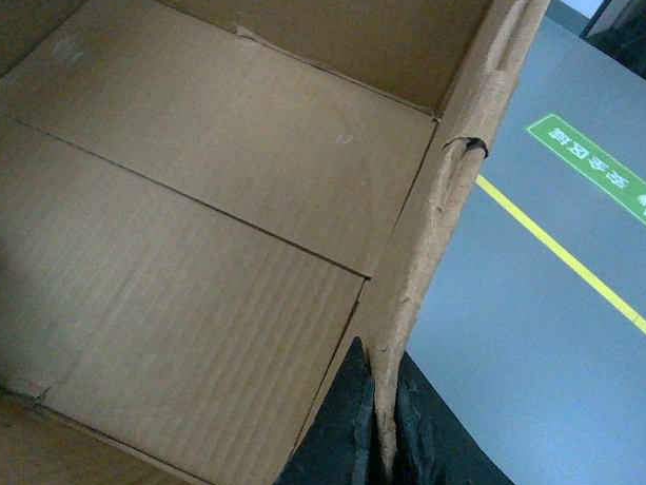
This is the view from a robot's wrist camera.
Looking through the camera, point (192, 95) is about 12.5 in away.
Point (69, 77) lies at roughly 12.3 in from the camera.
For point (465, 190) versus point (180, 259), closer to the camera is point (465, 190).
Comparing point (367, 190) and point (394, 396), the smaller distance from the camera belongs to point (394, 396).
The distance from the camera to point (224, 167) comes out to 11.7 in.
A straight line from point (394, 396) to point (465, 190) would be 1.8 in long.
